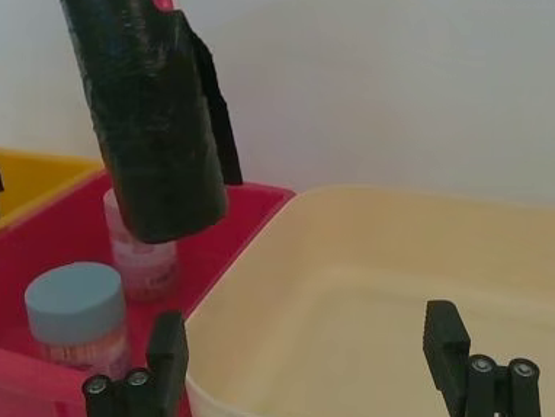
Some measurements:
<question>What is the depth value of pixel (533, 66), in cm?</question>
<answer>The estimated depth of pixel (533, 66) from the camera is 40.4 centimeters.</answer>
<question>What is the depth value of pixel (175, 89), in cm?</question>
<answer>The estimated depth of pixel (175, 89) from the camera is 20.7 centimeters.</answer>
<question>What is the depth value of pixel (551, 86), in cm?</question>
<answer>The estimated depth of pixel (551, 86) from the camera is 40.6 centimeters.</answer>
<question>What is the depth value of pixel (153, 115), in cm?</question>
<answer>The estimated depth of pixel (153, 115) from the camera is 20.7 centimeters.</answer>
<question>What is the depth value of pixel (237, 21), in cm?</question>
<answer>The estimated depth of pixel (237, 21) from the camera is 46.1 centimeters.</answer>
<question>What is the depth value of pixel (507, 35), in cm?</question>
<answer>The estimated depth of pixel (507, 35) from the camera is 40.1 centimeters.</answer>
